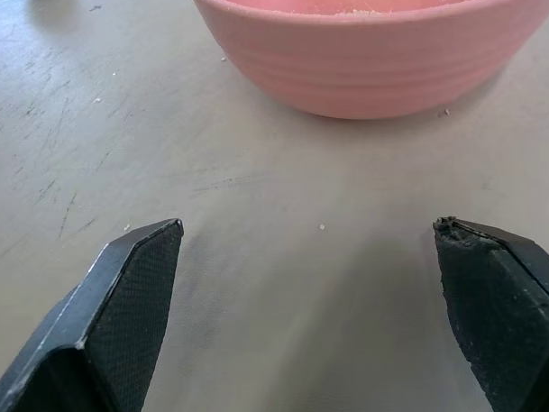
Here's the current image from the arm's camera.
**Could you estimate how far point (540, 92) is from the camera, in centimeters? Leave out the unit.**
14

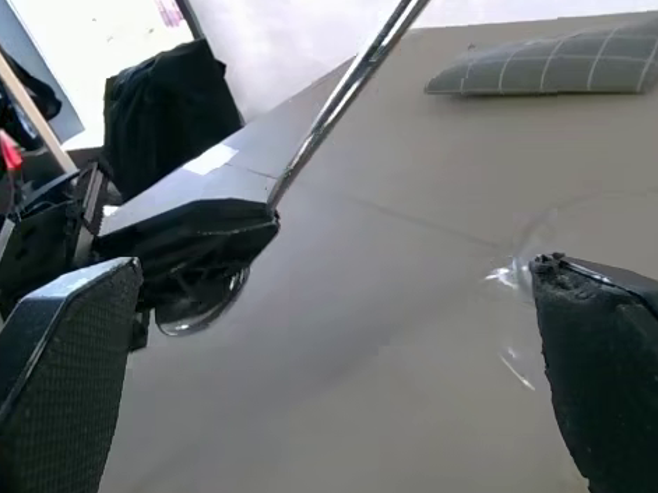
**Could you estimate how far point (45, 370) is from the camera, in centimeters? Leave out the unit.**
6

